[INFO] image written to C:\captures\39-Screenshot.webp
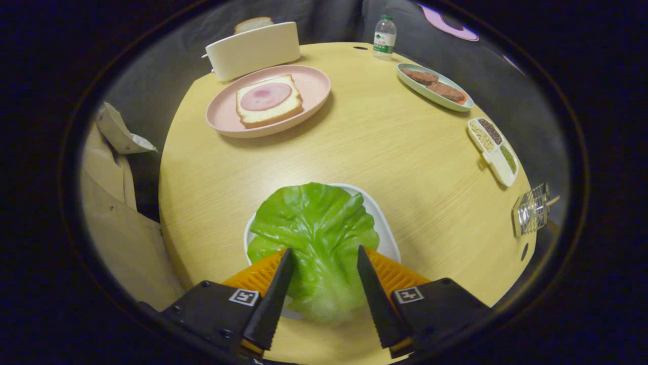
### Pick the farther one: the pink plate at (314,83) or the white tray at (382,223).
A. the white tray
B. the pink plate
B

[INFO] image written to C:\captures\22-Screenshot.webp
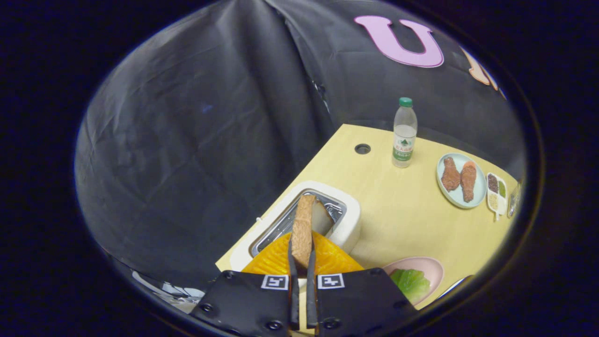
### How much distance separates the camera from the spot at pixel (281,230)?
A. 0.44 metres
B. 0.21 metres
B

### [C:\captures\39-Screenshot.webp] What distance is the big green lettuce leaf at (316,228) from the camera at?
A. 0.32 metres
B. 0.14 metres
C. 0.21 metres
B

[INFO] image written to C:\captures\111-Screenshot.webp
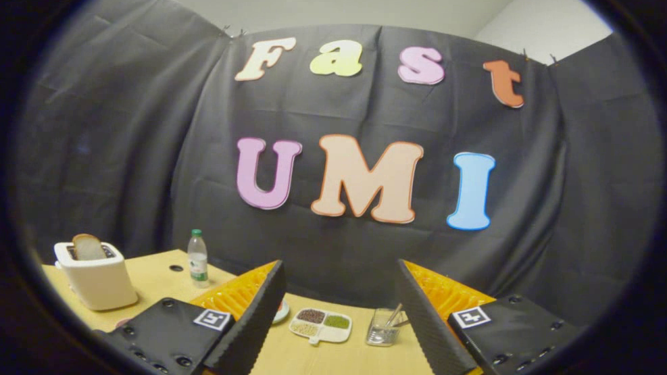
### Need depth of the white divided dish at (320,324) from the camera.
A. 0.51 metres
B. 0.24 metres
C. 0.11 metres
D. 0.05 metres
A

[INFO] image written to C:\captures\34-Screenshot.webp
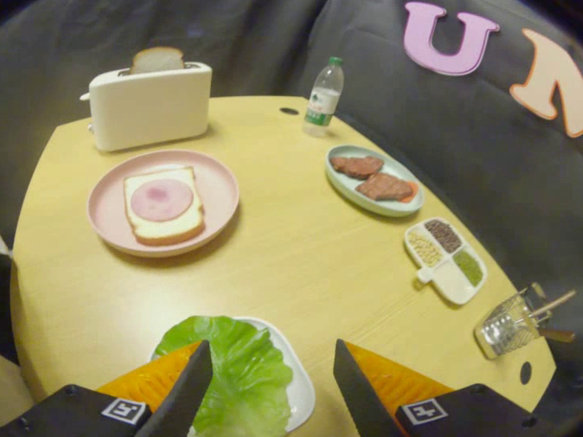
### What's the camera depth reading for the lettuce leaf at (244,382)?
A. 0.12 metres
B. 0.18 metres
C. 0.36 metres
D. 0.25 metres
B

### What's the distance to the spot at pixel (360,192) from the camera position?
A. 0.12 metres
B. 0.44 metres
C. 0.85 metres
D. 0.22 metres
B

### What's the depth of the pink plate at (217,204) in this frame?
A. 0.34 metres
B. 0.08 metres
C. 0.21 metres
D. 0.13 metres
A

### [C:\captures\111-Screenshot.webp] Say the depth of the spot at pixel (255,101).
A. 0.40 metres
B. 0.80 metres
B

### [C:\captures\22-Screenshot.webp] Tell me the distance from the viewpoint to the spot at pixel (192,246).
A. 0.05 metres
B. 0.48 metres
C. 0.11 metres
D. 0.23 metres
B

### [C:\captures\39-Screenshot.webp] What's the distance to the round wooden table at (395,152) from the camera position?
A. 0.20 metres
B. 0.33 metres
A

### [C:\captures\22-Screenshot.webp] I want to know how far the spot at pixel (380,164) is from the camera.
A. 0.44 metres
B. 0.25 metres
A

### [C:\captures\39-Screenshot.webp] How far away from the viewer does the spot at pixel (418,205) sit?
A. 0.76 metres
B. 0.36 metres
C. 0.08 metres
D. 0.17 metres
D

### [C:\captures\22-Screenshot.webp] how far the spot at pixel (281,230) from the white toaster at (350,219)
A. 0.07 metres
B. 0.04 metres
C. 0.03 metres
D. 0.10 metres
D

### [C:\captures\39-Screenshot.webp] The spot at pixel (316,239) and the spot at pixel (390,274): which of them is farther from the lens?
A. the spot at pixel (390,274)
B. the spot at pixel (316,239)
B

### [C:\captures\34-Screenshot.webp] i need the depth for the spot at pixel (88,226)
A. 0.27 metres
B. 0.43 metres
A

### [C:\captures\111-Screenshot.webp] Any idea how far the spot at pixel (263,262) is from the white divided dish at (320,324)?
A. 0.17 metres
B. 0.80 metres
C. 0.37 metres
C

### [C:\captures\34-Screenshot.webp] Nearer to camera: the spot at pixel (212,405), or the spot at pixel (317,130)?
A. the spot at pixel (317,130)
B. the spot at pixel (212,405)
B

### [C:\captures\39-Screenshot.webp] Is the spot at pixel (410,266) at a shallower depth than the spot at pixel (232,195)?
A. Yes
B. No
A

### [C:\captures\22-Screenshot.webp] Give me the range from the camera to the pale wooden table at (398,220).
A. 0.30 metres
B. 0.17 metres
A

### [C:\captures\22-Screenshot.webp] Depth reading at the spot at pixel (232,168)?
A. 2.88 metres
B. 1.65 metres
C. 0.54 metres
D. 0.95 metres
C

